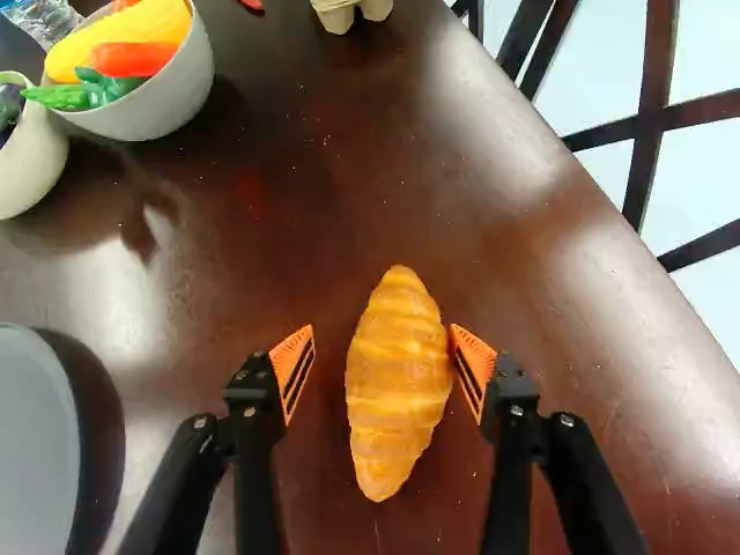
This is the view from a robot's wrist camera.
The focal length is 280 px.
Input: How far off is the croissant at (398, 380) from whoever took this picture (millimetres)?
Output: 156
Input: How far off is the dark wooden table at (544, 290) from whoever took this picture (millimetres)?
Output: 202
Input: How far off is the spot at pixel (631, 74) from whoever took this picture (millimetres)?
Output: 1059
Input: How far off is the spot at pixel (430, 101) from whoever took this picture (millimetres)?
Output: 263
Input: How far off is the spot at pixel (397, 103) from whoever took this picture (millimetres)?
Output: 267
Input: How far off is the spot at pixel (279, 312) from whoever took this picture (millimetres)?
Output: 221
